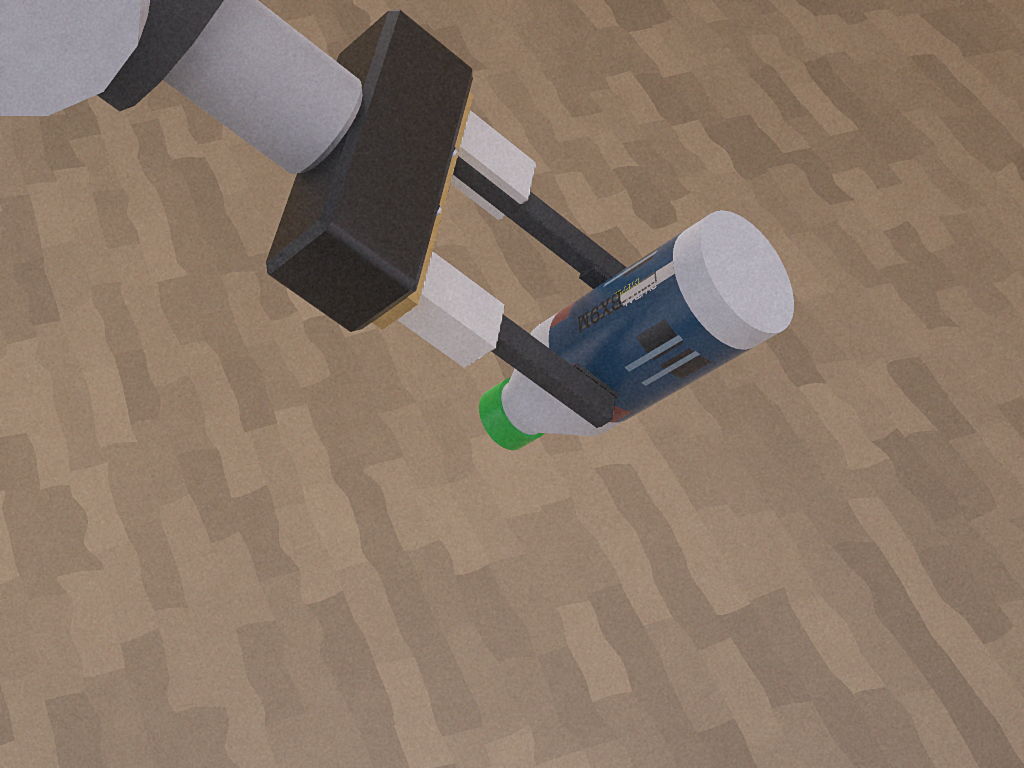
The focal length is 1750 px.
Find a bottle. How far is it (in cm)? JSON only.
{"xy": [653, 328], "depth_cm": 69.5}
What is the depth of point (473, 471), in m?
2.28
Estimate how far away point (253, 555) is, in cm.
218.0
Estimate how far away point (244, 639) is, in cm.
208.6
